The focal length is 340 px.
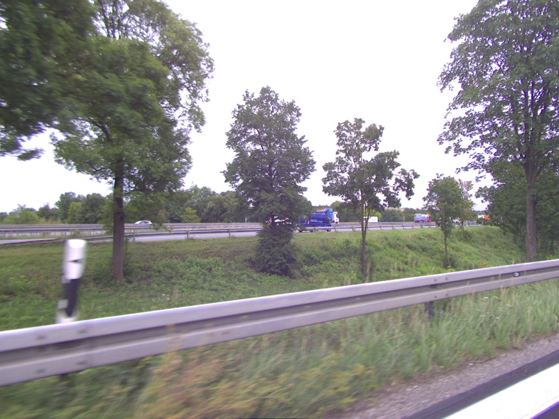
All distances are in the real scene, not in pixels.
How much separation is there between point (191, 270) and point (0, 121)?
1436cm

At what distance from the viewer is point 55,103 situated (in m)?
4.79

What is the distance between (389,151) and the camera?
27.9 meters

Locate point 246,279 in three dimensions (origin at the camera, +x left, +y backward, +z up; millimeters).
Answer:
(1966, -20675, -4059)

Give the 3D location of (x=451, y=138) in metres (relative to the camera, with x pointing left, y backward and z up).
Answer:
(-8.44, -17.03, 3.34)

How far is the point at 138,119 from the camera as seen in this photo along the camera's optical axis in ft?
18.2

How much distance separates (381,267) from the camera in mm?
31966

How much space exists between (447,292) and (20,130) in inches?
307

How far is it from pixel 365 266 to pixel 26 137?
932 inches

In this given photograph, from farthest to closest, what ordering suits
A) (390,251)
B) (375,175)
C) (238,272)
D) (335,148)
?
(390,251), (335,148), (375,175), (238,272)

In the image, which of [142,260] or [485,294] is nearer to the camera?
[485,294]

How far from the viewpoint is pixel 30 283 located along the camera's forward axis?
14.1 m

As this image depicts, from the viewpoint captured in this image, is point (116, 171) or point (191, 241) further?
point (191, 241)

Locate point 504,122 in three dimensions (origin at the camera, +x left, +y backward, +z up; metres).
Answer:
(-10.54, -16.34, 3.90)

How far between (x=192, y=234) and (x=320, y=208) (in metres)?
44.5

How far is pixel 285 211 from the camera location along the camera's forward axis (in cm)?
2274

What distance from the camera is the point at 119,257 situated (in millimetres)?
16268

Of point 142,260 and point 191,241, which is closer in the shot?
point 142,260

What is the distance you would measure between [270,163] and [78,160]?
449 inches

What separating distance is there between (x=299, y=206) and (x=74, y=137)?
59.5ft

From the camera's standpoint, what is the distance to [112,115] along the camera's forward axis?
545cm

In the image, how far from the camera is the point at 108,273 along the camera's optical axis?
15971 millimetres

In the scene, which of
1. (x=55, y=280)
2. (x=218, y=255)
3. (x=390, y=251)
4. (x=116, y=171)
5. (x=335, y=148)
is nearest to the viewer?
(x=55, y=280)
